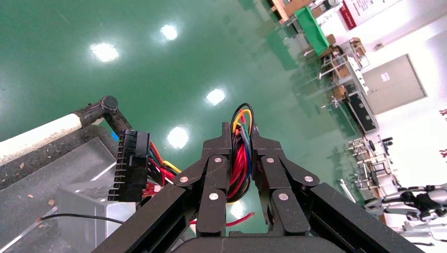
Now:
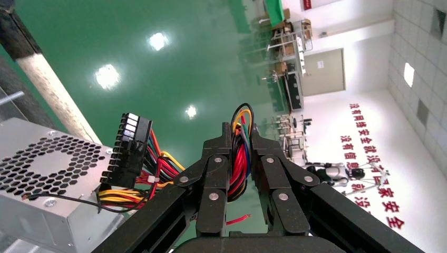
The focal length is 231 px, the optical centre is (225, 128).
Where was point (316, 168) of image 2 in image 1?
[414, 193]
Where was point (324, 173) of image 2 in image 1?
[427, 199]
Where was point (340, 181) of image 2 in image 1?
out of view
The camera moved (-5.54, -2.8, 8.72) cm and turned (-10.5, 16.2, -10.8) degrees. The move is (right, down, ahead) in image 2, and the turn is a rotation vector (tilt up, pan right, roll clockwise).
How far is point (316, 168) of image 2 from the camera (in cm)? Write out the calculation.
Same point in image 1: (414, 193)
Lens distortion: small
With the camera's turn undone = (414, 193) rotated by (10.5, -16.2, 10.8) degrees = (310, 165)
Parallax in x = 310 - 316 = -6 px, too small to triangulate
Depth by eye: about 446.2 cm
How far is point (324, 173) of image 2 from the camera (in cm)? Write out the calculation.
Same point in image 1: (427, 199)
Lens distortion: small
With the camera's turn undone = (427, 199) rotated by (10.5, -16.2, 10.8) degrees = (318, 171)
Parallax in x = 318 - 324 = -6 px, too small to triangulate
Depth by eye: about 419.8 cm
